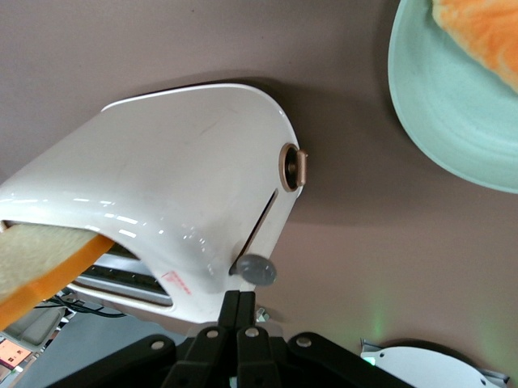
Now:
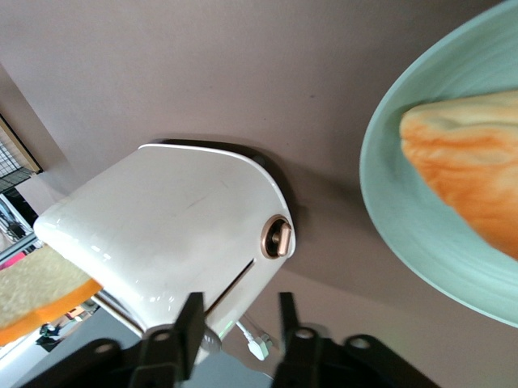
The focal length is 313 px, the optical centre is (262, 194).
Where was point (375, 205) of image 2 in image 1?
[401, 101]
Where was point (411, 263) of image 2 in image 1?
[439, 158]
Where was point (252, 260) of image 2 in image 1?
[275, 191]
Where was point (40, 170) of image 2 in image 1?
out of view
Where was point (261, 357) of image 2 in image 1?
hidden
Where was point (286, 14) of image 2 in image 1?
out of view
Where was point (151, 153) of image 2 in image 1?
[125, 106]
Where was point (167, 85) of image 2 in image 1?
[135, 21]
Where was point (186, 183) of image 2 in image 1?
[187, 116]
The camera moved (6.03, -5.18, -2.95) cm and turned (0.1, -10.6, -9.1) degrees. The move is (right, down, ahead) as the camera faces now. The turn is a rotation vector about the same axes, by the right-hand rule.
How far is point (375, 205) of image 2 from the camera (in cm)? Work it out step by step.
Same point in image 1: (401, 101)
Lens distortion: small
With the camera's turn undone = (401, 101) rotated by (-0.1, 10.6, 9.1) degrees = (492, 122)
Shift in x = 492 - 375 = 117 px
Pixels from centre = 492 - 262 = 230 px
Depth = (focal length * move right - pixels from centre * move ahead) / shift = (313 * 6.03 - 230 * (-2.95)) / 117 = (1887.39 - (-678.5)) / 117 = 2565.89 / 117 = 21.9 cm
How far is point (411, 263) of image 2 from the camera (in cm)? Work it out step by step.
Same point in image 1: (439, 158)
Lens distortion: small
With the camera's turn undone = (439, 158) rotated by (-0.1, 10.6, 9.1) degrees = (529, 191)
Shift in x = 529 - 411 = 118 px
Pixels from centre = 529 - 262 = 267 px
Depth = (focal length * move right - pixels from centre * move ahead) / shift = (313 * 6.03 - 267 * (-2.95)) / 118 = (1887.39 - (-787.65)) / 118 = 2675.04 / 118 = 22.7 cm
